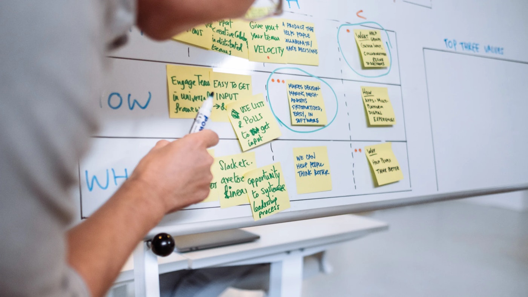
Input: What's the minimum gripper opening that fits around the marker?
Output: Just about 17 millimeters.
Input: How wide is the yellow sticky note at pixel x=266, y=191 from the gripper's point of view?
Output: My estimate is 75 millimeters.
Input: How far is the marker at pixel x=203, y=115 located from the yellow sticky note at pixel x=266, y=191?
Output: Approximately 153 millimeters.
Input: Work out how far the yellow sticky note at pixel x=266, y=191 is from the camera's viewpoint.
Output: Looks like 677 millimeters.
